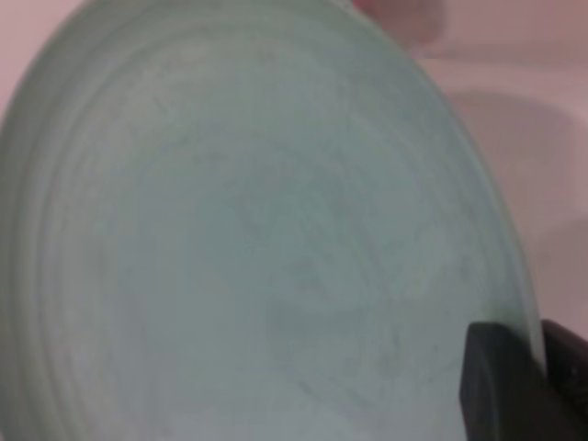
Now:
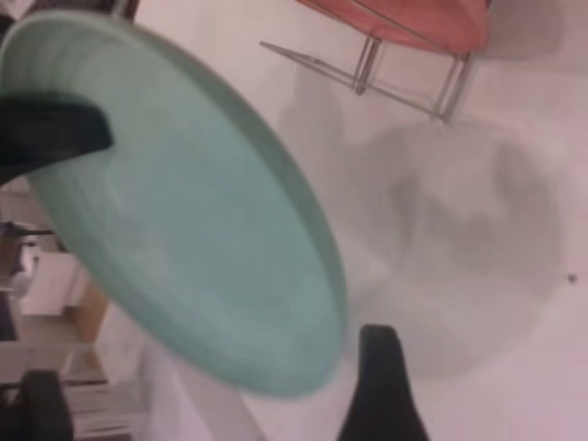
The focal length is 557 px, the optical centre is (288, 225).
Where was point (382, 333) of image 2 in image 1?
on the gripper
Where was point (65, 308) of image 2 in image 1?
out of view
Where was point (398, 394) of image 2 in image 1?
on the gripper
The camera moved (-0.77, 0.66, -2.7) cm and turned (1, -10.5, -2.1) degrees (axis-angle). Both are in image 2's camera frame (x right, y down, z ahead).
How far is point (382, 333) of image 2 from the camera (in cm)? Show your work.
Same point in image 1: it moves with the camera, so can't triangulate
Depth: about 11.9 cm
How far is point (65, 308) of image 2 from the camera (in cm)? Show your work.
Same point in image 1: out of view, so can't triangulate
Depth: about 250.7 cm
